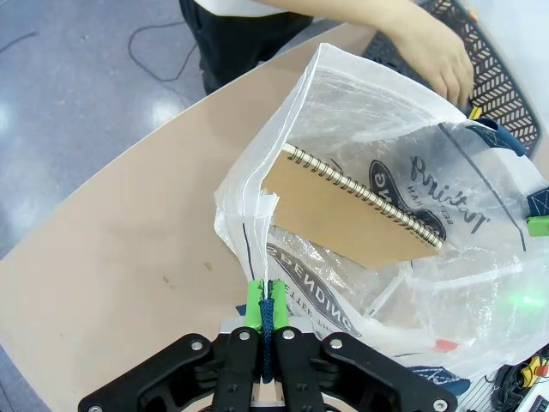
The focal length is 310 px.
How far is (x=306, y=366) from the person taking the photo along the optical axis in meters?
0.085

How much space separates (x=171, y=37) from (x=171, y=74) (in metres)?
0.212

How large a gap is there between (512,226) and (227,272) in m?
0.337

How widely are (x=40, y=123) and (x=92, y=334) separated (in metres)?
1.284

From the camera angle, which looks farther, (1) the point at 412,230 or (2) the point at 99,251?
(2) the point at 99,251

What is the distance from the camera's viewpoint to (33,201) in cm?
110.8

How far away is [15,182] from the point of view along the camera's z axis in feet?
3.588

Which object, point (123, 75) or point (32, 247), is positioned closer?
point (32, 247)

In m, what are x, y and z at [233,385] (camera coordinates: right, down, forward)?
(-0.011, 0.048, 0.076)

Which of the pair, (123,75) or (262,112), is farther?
(123,75)

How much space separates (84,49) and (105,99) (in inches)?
13.51

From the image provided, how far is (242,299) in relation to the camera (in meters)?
0.397

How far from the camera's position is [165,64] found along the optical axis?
1.249m

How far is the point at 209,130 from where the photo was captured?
0.404 metres

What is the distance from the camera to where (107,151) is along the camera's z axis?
1183 mm

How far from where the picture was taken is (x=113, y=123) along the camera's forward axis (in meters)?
1.194

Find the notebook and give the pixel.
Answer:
(343, 210)

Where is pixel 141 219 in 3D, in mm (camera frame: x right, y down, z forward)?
(-172, 12, 380)
